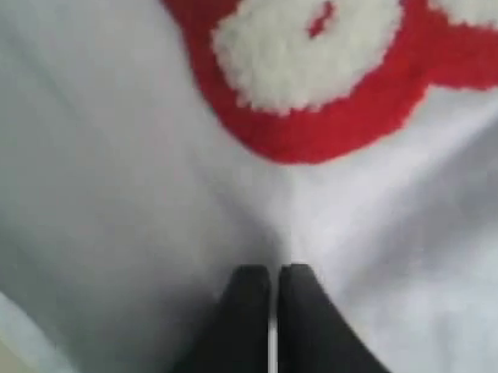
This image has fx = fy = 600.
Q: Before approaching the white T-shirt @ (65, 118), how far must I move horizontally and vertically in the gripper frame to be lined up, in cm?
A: left 3.9 cm and up 3.9 cm
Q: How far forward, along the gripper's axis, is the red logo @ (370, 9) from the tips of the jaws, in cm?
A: 0.6 cm
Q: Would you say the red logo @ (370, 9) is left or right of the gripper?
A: right
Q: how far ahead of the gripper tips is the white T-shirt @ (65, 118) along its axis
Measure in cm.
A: 0.7 cm
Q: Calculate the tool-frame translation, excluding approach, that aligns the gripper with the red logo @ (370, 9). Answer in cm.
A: right 1.6 cm and up 5.9 cm
